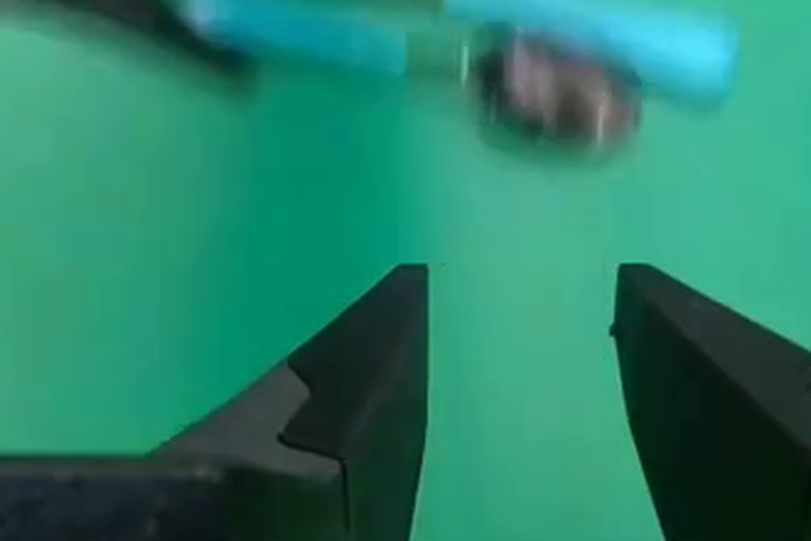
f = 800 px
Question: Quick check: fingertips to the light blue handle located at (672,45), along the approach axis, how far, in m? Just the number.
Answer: 0.163

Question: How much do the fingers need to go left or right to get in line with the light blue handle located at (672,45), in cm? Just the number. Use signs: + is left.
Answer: -6.3

